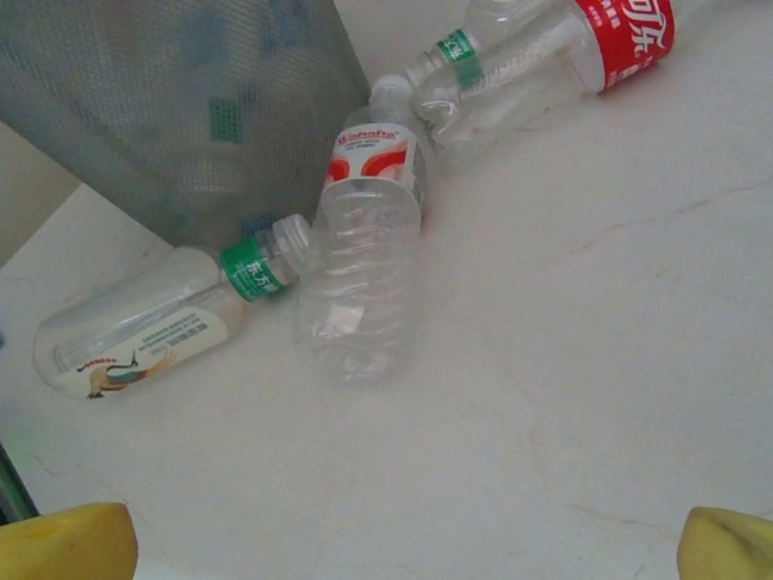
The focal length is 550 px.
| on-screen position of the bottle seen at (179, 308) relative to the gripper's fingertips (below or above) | Above. |
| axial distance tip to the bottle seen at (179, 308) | 258 mm. |
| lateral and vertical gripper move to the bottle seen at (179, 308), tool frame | Left by 147 mm / down by 73 mm. |
